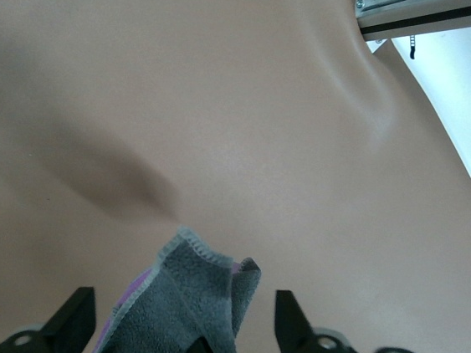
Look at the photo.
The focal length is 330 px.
- What is the two-direction offset between the gripper axis and the grey towel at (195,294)?
- Just 0.005 m right and 0.013 m up.
- distance camera the grey towel
- Around 0.152 m.
